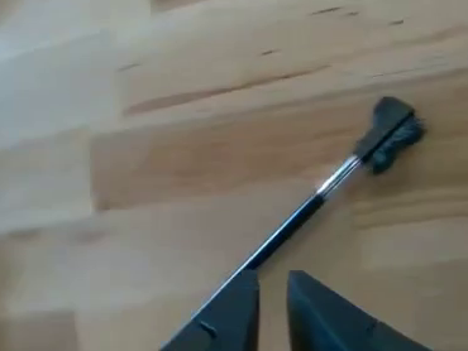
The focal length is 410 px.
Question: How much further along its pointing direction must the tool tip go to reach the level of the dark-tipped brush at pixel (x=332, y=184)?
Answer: Looks like 7.6 centimetres.

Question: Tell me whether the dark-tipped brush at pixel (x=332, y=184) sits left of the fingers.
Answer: no

